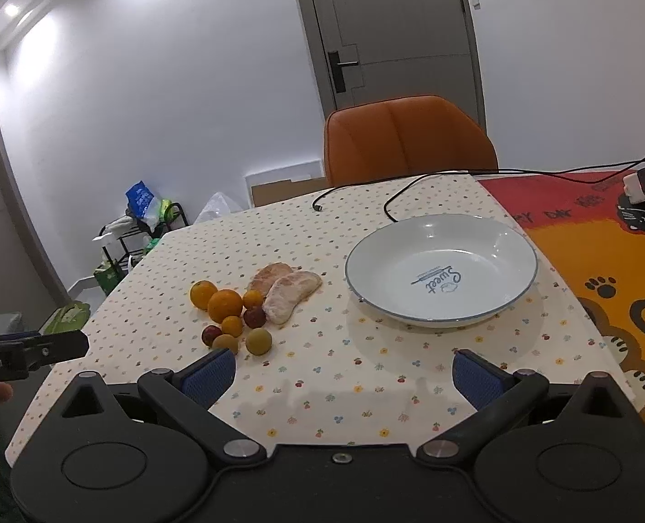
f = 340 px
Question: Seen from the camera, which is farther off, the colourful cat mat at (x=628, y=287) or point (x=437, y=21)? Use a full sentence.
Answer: Out of the colourful cat mat at (x=628, y=287) and point (x=437, y=21), the one further from the camera is point (x=437, y=21).

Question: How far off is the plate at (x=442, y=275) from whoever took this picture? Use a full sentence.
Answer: The camera sees the plate at (x=442, y=275) at a depth of 373mm.

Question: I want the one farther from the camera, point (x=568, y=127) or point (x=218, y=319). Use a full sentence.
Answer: Between point (x=568, y=127) and point (x=218, y=319), the greater distance from the camera belongs to point (x=568, y=127).

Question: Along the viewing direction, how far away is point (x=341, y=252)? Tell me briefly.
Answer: From the viewpoint of this photo, point (x=341, y=252) is 479mm away.

